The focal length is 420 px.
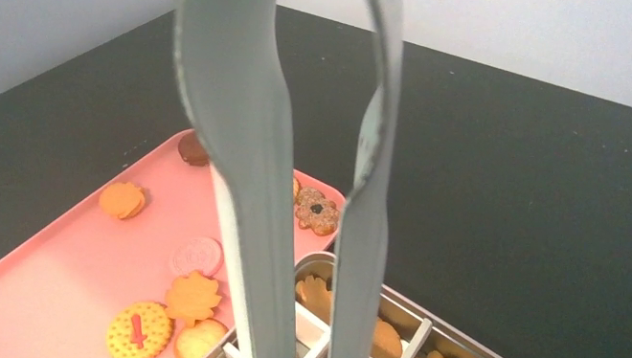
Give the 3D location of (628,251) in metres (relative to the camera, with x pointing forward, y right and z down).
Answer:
(0.346, 0.255, 0.059)

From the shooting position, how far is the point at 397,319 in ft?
0.895

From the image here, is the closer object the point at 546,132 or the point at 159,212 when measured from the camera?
the point at 159,212

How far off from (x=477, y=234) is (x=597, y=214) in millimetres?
111

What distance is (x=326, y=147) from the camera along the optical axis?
0.445 metres

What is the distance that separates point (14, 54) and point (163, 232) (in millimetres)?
443

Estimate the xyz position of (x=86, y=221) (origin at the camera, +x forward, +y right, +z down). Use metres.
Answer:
(0.376, -0.215, 0.040)

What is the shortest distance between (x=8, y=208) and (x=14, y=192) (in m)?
0.021

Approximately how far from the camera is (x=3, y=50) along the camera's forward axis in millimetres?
574

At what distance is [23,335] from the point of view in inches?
11.75

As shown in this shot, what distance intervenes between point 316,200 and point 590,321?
22.6 centimetres

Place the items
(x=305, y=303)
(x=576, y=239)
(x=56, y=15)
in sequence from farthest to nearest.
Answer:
(x=56, y=15)
(x=576, y=239)
(x=305, y=303)

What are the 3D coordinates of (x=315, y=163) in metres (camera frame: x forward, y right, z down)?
(0.428, -0.001, -0.016)

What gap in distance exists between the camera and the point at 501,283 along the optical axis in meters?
0.326

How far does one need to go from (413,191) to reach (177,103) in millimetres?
309

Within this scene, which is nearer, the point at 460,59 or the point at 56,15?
the point at 460,59

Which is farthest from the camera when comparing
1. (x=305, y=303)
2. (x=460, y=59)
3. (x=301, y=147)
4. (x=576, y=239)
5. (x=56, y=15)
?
(x=56, y=15)

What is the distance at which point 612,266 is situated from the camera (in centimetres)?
33.5

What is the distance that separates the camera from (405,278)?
0.331m

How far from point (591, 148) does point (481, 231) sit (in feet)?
0.570

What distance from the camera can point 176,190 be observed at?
1.317 ft

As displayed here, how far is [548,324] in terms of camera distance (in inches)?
11.88

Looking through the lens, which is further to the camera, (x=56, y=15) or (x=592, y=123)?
(x=56, y=15)
